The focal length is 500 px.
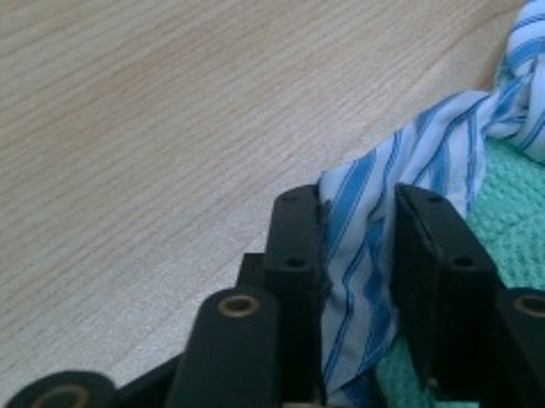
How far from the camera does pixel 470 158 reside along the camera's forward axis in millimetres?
94

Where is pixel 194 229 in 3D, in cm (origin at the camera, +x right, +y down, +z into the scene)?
(-1.7, 0.6, 11.4)

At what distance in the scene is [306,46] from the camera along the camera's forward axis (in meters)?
0.130

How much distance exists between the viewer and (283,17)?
0.132 m

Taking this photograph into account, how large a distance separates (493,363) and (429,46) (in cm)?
9.2

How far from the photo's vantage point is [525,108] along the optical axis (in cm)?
9.5

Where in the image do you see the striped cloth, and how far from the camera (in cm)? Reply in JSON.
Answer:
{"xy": [359, 267], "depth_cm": 9.0}

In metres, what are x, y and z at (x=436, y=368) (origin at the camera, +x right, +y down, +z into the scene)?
(0.025, 0.025, 0.073)

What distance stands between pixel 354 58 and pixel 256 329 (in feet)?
0.290

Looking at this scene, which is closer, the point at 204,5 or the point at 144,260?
the point at 144,260

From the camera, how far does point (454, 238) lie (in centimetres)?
7.4

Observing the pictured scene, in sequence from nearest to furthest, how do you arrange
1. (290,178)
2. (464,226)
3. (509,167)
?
(464,226) < (509,167) < (290,178)

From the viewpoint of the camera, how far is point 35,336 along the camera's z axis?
0.348ft

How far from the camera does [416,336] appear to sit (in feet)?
0.255

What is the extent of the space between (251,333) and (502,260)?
0.054 m

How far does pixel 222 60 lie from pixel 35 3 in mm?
50

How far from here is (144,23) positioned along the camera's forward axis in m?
0.130

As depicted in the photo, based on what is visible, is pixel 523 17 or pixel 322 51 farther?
pixel 322 51
